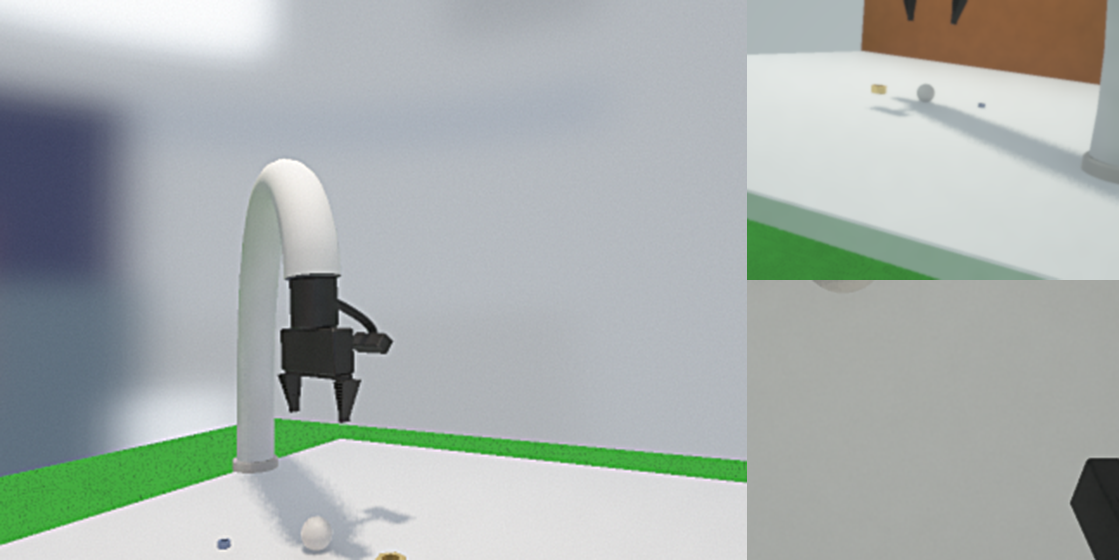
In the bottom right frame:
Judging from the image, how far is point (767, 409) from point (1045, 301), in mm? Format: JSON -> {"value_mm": 168}
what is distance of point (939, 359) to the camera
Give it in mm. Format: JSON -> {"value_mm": 297}
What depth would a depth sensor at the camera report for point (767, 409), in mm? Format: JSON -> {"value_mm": 305}
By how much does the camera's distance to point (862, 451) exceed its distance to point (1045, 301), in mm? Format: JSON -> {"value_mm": 54}
